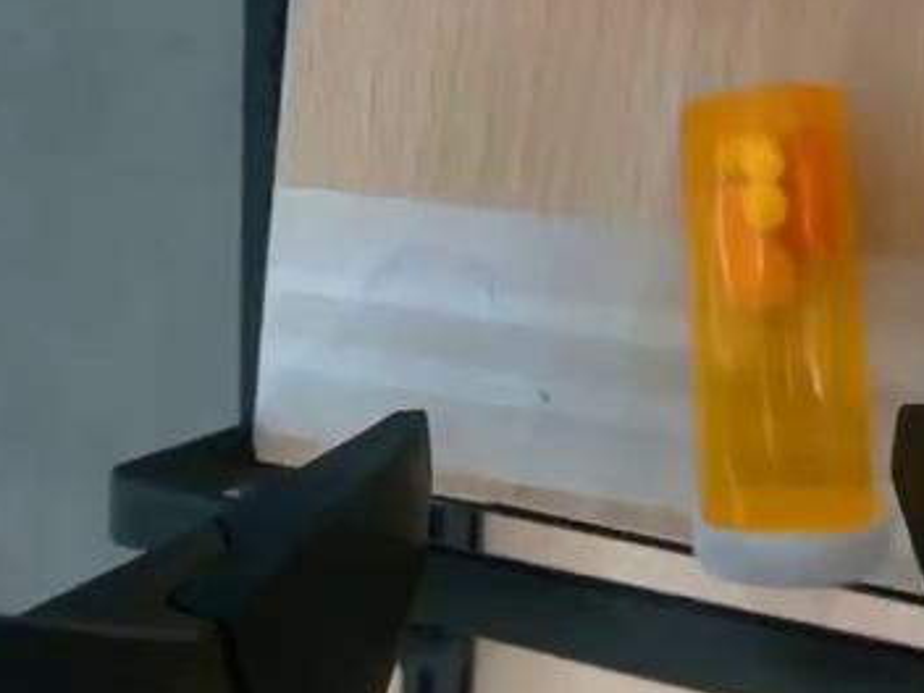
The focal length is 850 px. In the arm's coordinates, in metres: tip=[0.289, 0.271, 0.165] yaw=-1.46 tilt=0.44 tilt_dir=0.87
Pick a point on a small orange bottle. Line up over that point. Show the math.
Small orange bottle: at (788, 465)
Spot straight below the gripper: (698, 415)
Error right in the image ~ 0.016 m
Error up in the image ~ -0.002 m
Image right, in the arm's axes = (cos(yaw), sin(yaw)) = (cos(-1.46), sin(-1.46)) = (0.111, -0.994)
Image up, in the arm's axes = (-sin(yaw), cos(yaw)) = (0.994, 0.111)
Move = error right * image right + error up * image up = 0.016 * (0.111, -0.994) + (-0.002) * (0.994, 0.111) = (0.000, -0.016) m
Target = tip + move = (0.289, 0.271) + (0.000, -0.016) = (0.289, 0.255) m
Length of the move = sqrt(0.000**2 + (-0.016)**2) = 0.016 m
Lined up to begin with (within 0.02 m)? 0.016 < 0.02, so yes
